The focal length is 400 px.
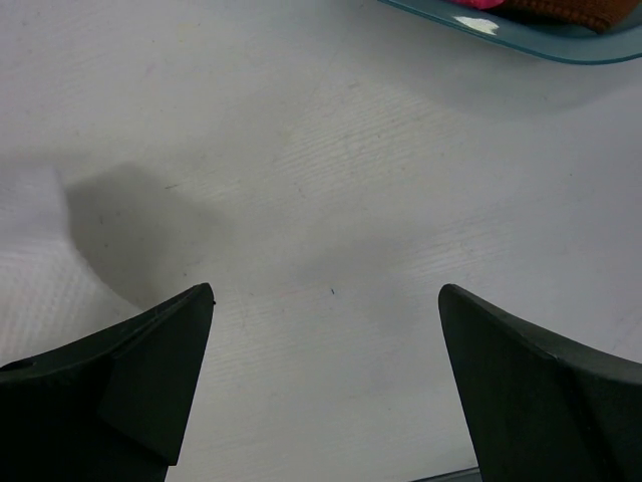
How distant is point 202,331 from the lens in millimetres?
137

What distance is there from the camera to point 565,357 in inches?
3.11

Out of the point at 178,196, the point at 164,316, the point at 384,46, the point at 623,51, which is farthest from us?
the point at 178,196

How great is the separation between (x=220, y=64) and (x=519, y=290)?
0.858 feet

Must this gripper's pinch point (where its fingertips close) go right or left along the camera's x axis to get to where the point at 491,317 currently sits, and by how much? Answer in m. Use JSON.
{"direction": "right", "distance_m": 0.045}

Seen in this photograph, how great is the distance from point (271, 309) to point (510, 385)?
22.1cm

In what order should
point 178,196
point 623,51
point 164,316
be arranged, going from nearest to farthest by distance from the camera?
point 164,316
point 623,51
point 178,196

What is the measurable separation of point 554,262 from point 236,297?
0.23 m

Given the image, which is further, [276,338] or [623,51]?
[276,338]

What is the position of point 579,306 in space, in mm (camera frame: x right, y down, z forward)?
(175, 42, 274)

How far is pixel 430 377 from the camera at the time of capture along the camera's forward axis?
292 millimetres

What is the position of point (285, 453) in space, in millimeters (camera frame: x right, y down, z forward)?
(-35, 164, 313)

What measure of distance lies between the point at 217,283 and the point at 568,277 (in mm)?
251

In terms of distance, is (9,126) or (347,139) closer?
(347,139)

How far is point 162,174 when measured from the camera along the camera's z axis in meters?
0.29

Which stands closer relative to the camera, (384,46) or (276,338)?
(384,46)

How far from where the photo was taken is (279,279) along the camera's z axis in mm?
291

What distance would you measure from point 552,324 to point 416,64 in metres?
0.20

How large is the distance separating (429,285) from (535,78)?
15.3 cm

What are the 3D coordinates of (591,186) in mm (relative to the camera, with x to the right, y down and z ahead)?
(175, -41, 261)

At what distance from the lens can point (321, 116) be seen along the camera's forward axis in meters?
0.27

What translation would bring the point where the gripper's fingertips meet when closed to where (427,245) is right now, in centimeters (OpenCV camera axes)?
(7.1, -1.9, 12.8)

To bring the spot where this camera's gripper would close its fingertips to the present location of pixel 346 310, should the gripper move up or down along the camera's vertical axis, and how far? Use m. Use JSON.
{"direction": "down", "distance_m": 0.029}

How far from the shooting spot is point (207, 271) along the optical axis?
0.971ft

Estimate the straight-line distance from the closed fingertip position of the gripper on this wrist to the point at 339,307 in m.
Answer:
0.14

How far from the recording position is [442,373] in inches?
11.43

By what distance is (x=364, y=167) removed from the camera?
0.27 m
